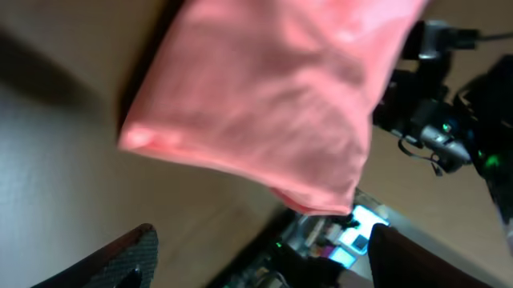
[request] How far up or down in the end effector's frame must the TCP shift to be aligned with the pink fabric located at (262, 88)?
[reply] up 1.8 in
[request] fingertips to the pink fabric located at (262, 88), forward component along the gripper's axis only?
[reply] 1.6 in
